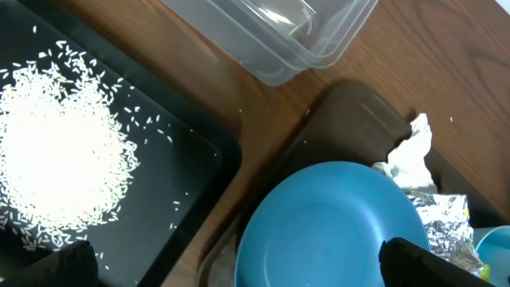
Prompt: nearest to the jaws — the blue bowl at (x=337, y=209) or the black tray at (x=192, y=167)?
Response: The black tray.

